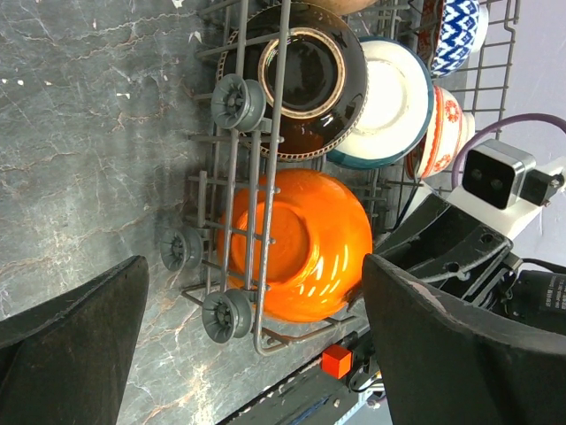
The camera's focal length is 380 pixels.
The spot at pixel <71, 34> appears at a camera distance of 209 mm.
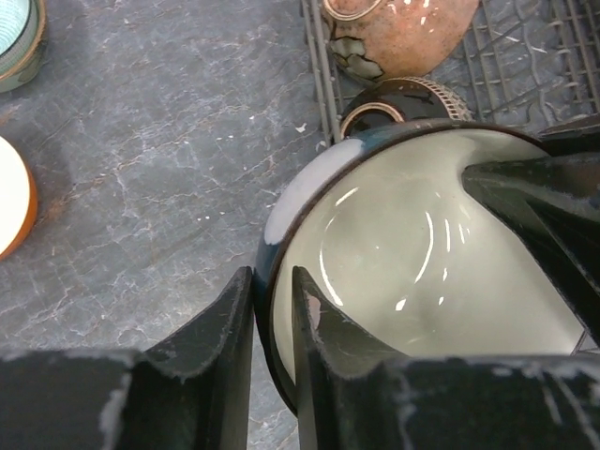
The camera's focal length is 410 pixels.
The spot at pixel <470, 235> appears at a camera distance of 161 mm.
